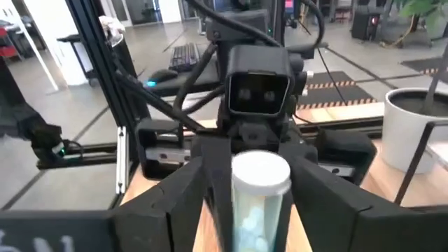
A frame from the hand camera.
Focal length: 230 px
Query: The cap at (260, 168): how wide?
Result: roughly 2.5 centimeters
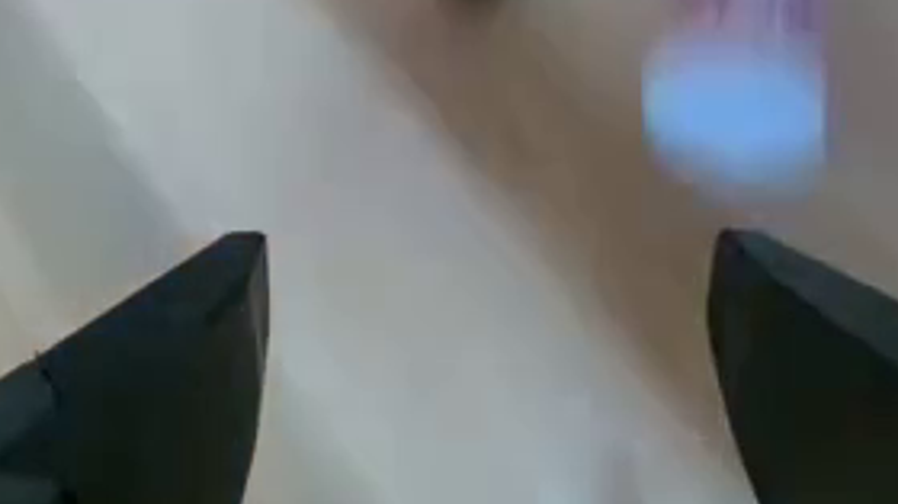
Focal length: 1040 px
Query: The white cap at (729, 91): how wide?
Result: roughly 2.9 centimeters
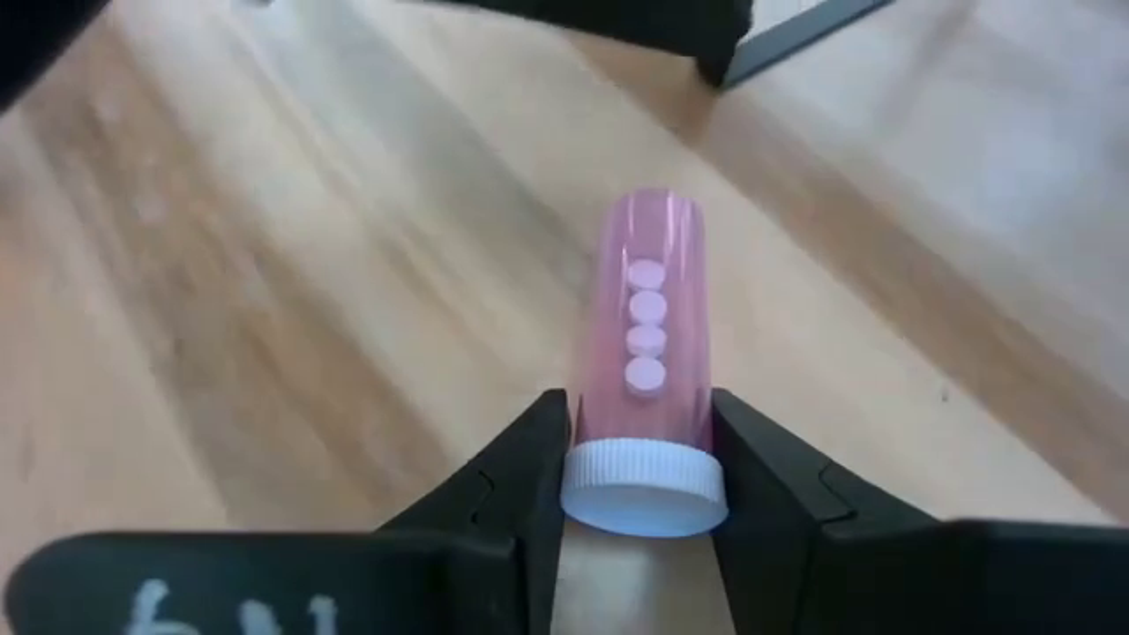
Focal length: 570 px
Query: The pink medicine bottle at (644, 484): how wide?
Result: roughly 2.3 centimeters
